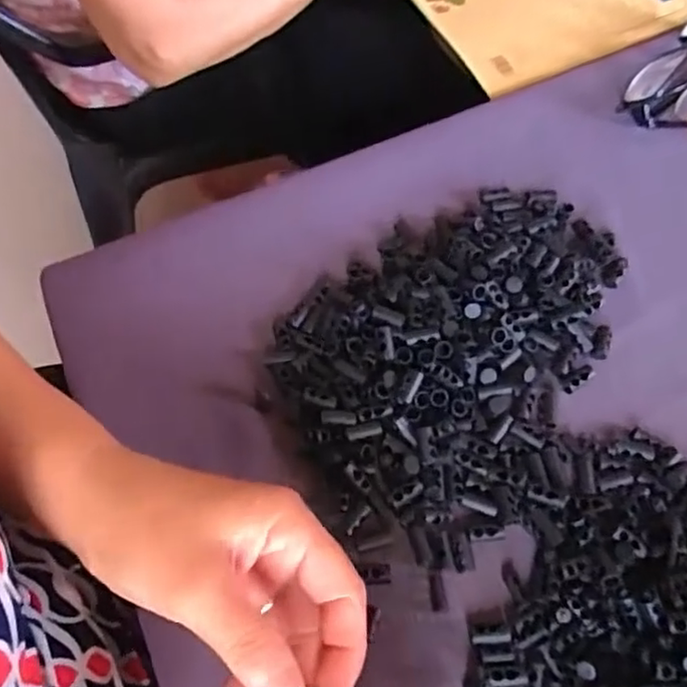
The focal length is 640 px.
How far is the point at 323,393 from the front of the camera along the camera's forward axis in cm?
34.3

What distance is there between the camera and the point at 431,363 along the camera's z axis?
1.131 feet

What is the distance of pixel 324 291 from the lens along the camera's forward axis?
37.9cm

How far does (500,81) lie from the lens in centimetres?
48.6

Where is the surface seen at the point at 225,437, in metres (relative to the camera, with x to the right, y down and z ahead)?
(-0.065, 0.052, 0.350)

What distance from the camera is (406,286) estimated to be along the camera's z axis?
1.193 ft

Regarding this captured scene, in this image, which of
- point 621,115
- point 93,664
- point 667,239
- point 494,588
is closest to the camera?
point 93,664

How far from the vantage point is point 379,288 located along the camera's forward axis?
1.204ft

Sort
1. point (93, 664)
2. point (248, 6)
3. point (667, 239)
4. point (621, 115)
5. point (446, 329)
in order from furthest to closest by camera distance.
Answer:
point (248, 6)
point (621, 115)
point (667, 239)
point (446, 329)
point (93, 664)

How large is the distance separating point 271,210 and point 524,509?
23.3 centimetres

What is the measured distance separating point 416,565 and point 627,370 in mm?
162

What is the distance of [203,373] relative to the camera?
0.367 metres

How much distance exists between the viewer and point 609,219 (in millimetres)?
407

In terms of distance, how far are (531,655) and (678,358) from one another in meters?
0.185

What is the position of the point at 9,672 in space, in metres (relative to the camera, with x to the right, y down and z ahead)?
(-0.112, 0.110, 0.208)

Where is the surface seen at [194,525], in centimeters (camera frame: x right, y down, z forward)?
(-5.5, 6.7, 23.5)

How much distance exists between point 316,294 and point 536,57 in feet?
0.892

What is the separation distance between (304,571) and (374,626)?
71 mm

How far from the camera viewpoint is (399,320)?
357 mm

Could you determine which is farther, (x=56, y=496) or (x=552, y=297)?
(x=552, y=297)

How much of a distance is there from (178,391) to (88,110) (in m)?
0.490

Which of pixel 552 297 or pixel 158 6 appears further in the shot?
pixel 158 6
